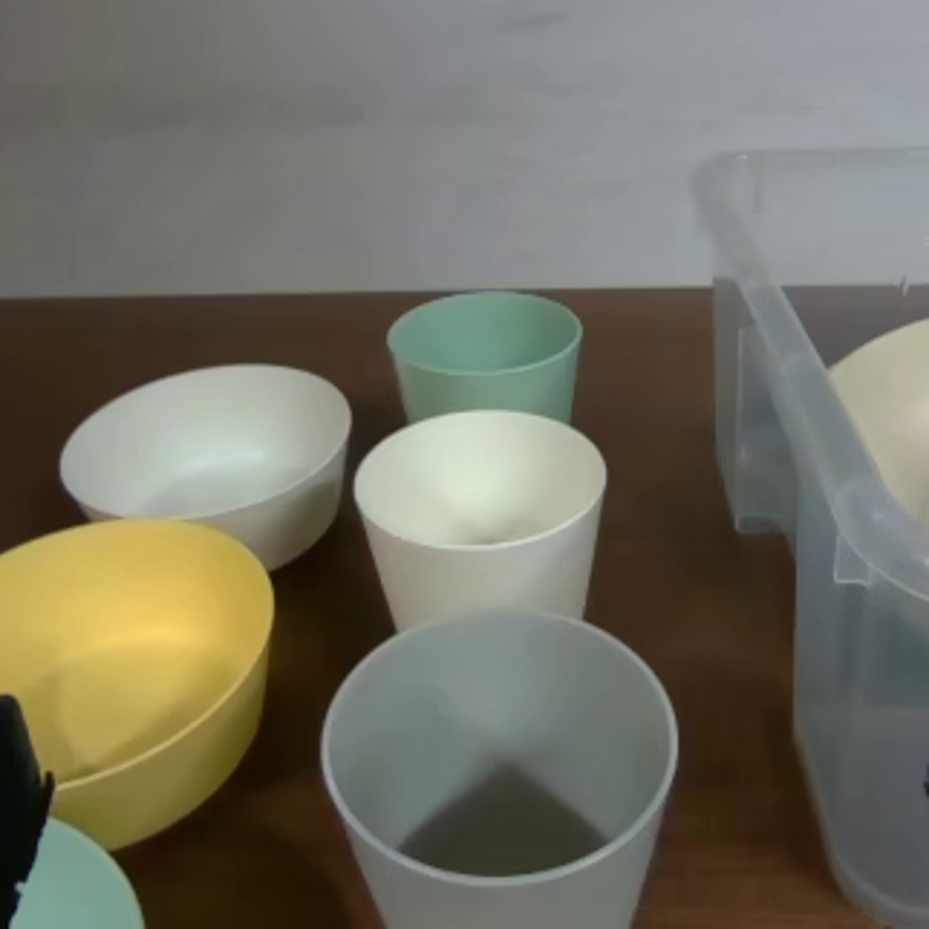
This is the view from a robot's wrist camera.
Q1. If the robot grabbed at the view's centre and missed the bowl located at [105, 624], which way should the next attempt move, left or right?
A1. left

Q2. Compared with panning right, does panning the camera left carry more or less chance of the container located at [869, 238] blocking the middle of the view?
A2. less

